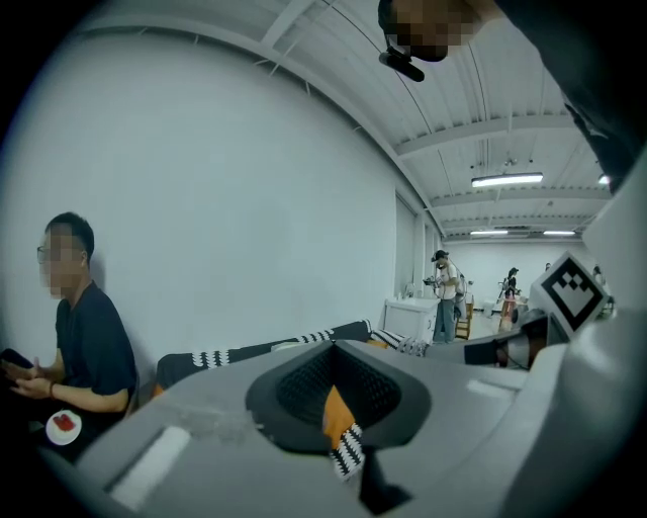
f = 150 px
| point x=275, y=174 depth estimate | 78.4 centimetres. |
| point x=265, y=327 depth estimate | 74.8 centimetres. |
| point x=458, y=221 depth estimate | 335.7 centimetres. |
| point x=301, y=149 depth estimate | 89.3 centimetres. |
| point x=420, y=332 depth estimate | 131.5 centimetres. |
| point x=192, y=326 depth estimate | 51.4 centimetres. |
